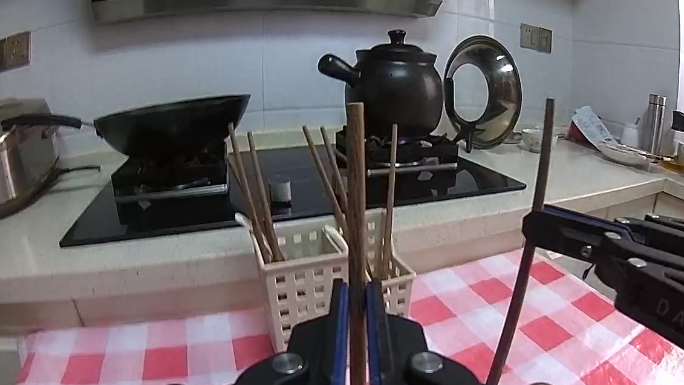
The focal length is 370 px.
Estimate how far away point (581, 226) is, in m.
0.151
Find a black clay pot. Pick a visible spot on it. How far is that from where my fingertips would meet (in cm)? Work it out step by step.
Where the fingertips would meet: pixel (357, 297), depth ~ 13.1 cm
Black clay pot: pixel (394, 78), depth ~ 69.0 cm
Ahead = object depth - fingertip depth = 69.0 - 13.1 = 55.9 cm
Right of the fingertips ~ 7.1 cm
Down from the fingertips ~ -26.7 cm
Straight-line distance = sqrt(ahead**2 + right**2 + down**2) = sqrt(55.9**2 + 7.1**2 + (-26.7)**2) = 62.4 cm
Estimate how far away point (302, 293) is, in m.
0.325
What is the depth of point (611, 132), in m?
1.181
